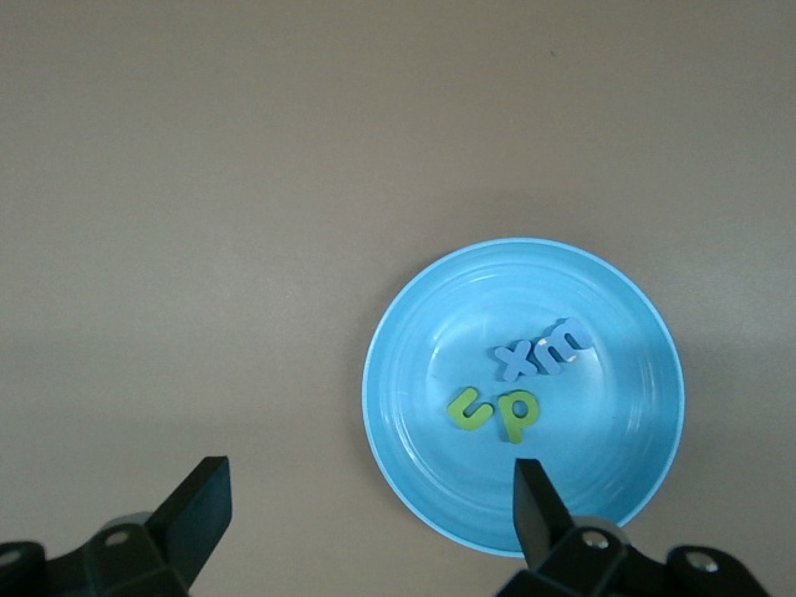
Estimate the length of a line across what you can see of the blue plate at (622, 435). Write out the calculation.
True size ≈ 19.9 cm
Edge pixels: (368, 440), (674, 346)
Size in the image = √((674 − 368)² + (440 − 346)²) = 320 px
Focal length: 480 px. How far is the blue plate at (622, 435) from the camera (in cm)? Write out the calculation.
Distance = focal length × true size ÷ size in the image = 480 × 19.9 ÷ 320 = 29.9 cm
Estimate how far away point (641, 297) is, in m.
0.298
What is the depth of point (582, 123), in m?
0.333
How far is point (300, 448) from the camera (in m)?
0.333
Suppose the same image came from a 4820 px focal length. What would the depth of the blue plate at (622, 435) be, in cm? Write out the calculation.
Distance = focal length × true size ÷ size in the image = 4820 × 19.9 ÷ 320 = 299.7 cm
